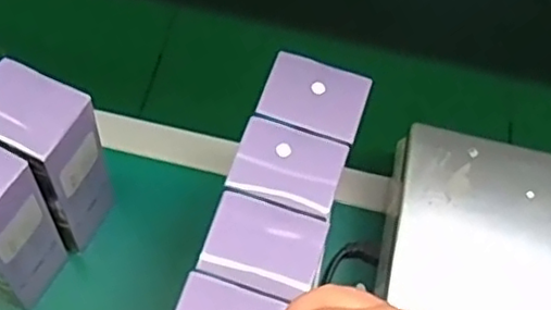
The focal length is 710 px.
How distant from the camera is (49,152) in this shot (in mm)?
525

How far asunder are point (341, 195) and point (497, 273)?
0.594ft

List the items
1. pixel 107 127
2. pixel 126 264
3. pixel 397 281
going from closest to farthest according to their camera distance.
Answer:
pixel 397 281, pixel 126 264, pixel 107 127

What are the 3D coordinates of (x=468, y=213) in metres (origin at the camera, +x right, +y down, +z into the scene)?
(0.169, 0.051, 0.630)

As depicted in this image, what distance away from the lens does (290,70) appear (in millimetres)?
569

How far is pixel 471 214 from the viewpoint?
629 millimetres

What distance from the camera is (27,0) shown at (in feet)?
2.788

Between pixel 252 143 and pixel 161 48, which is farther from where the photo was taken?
pixel 161 48

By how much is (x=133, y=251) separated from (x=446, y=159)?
30.6 cm

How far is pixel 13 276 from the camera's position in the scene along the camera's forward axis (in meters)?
0.579

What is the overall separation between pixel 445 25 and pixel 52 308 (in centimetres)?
71.1

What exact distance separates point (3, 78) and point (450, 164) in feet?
1.278

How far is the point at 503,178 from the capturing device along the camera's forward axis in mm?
640

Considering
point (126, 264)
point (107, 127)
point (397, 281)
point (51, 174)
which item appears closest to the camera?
point (51, 174)

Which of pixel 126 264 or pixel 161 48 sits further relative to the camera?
pixel 161 48

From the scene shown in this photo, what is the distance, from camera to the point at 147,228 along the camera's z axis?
68.8 centimetres

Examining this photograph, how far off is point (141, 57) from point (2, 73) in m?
0.290

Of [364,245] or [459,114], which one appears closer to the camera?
[364,245]

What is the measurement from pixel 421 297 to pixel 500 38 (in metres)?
0.599

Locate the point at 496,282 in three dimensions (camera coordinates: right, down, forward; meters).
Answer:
(0.187, 0.108, 0.610)

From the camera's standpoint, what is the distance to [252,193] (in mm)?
525

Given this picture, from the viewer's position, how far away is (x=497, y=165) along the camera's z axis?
646mm

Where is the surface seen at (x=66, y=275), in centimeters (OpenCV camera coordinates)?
(-19.6, 11.4, 66.2)
